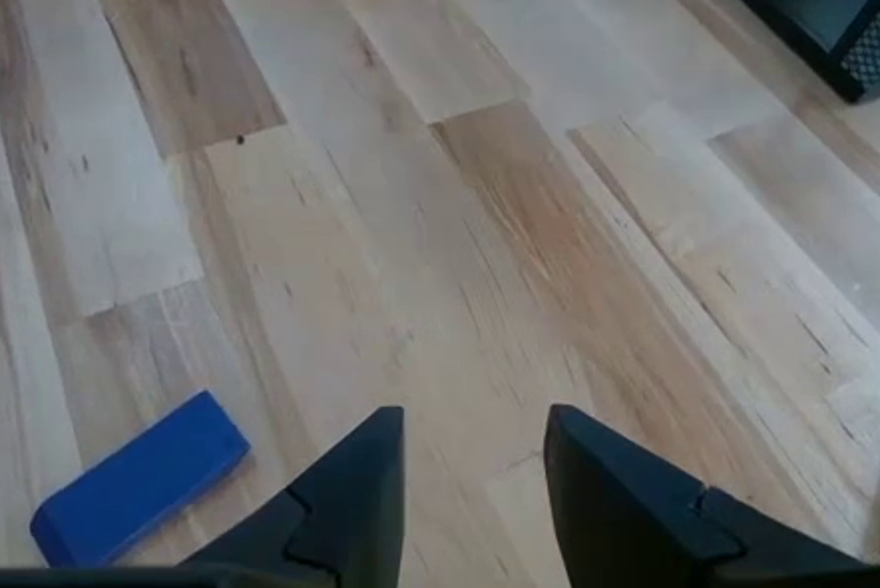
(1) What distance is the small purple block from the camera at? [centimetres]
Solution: 15 centimetres.
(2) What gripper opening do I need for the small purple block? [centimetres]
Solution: 2 centimetres.
